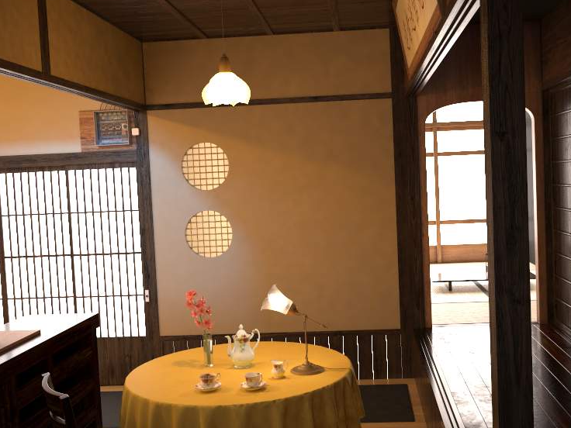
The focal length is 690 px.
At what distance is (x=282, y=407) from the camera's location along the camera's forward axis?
3.45m

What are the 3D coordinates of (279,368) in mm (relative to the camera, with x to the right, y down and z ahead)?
(-31, 856, 3807)

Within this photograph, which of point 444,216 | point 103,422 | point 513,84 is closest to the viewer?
point 513,84

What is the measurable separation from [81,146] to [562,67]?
4071 millimetres

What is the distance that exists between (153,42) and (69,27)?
1526 millimetres

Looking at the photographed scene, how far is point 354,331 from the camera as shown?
236 inches

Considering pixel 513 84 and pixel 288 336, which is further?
pixel 288 336

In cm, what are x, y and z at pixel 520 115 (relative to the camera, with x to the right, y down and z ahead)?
(69, -29, 200)

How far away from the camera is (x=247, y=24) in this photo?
5556mm

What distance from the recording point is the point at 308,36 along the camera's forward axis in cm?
590

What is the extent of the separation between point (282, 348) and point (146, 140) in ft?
8.31

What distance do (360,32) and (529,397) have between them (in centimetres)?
436

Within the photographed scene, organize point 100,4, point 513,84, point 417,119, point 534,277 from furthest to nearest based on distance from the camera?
point 534,277
point 417,119
point 100,4
point 513,84

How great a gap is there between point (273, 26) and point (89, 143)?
193 cm

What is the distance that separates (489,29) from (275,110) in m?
4.06

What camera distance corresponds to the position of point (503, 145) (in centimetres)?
201

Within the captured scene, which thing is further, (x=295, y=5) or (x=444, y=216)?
(x=444, y=216)

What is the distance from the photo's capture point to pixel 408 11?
4.14 m

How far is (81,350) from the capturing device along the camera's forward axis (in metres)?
4.34

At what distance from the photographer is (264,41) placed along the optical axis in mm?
5951

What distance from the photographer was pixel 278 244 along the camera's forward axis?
604 centimetres

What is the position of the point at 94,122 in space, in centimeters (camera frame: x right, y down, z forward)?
(-167, -80, 610)

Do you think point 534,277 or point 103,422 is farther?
point 534,277
